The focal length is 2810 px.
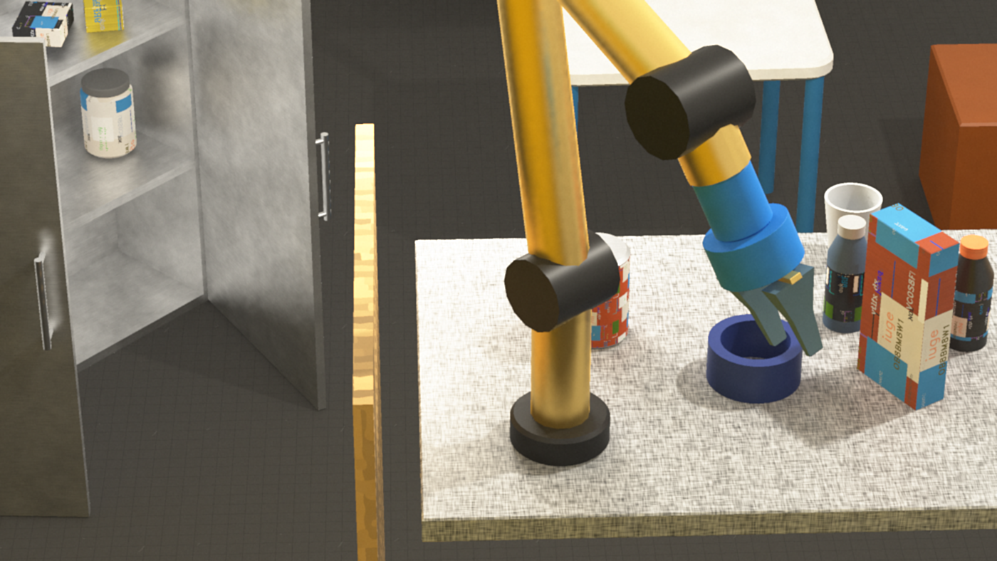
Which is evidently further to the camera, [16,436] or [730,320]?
[16,436]

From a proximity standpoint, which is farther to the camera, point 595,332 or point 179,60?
point 179,60

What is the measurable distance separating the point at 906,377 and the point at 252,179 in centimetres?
154.4

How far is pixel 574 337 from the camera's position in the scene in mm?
2844

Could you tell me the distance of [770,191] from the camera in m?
4.87

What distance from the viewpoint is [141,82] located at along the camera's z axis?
14.580 feet

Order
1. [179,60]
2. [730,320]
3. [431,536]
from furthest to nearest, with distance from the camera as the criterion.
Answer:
[179,60] → [730,320] → [431,536]

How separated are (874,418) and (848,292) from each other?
0.562 feet

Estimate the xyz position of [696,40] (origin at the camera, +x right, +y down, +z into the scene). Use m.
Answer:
(0.307, -0.372, 4.361)

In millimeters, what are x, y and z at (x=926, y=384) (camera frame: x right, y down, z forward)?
(453, 110, 2977)

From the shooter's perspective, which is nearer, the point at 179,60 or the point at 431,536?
the point at 431,536

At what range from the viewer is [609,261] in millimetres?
2827

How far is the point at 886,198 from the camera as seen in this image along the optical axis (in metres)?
4.86

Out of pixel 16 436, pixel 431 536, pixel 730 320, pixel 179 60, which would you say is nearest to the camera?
pixel 431 536

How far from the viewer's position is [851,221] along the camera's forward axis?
3066 millimetres

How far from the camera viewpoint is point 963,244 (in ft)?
9.95

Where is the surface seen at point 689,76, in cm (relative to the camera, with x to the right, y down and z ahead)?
(16.9, -18.0, 247.7)

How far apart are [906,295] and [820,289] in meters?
0.26

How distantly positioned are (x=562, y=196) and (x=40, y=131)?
118.8 cm

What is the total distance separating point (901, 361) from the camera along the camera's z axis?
298.2 cm

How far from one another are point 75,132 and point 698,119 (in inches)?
86.80

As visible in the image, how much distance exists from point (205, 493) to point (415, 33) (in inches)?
58.71

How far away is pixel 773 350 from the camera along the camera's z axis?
3.06 m
